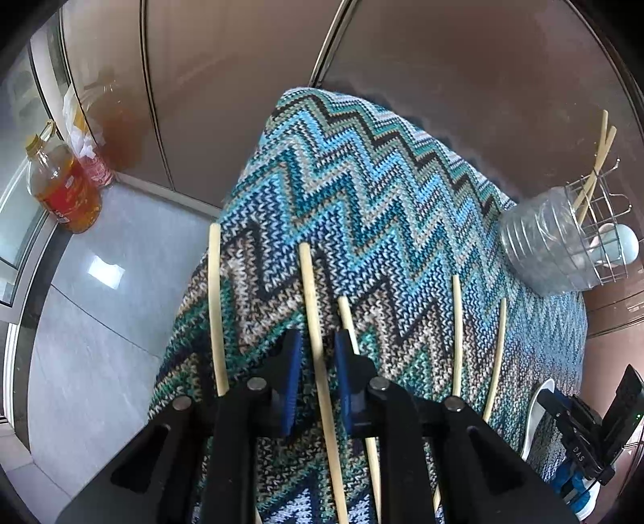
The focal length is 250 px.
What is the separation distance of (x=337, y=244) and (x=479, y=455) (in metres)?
0.124

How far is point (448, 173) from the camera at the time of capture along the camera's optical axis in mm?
208

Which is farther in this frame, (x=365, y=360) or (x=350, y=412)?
(x=365, y=360)

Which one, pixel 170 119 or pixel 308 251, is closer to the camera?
pixel 308 251

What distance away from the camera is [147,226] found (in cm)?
54.6

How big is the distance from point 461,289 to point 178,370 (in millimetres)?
193

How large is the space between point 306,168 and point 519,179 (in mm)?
286

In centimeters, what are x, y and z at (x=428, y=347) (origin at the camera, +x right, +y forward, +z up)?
(7.0, 14.3, -4.9)

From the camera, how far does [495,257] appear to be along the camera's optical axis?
195 mm

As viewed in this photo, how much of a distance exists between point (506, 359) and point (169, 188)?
695 millimetres

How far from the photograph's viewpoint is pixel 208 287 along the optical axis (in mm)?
110

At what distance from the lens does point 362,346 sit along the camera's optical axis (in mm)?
132

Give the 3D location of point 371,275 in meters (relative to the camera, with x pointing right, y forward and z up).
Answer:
(0.031, 0.144, -0.002)

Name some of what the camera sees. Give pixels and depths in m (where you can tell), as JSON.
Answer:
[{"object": "oil bottle", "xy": [62, 190]}, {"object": "zigzag knit cloth", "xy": [362, 194], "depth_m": 0.160}, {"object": "grey floor tiles", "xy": [101, 302]}]

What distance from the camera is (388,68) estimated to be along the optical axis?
0.175 meters

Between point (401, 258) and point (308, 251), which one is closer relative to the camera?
point (308, 251)

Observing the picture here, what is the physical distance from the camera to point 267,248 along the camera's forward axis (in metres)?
0.124

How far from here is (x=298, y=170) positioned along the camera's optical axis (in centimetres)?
14.3
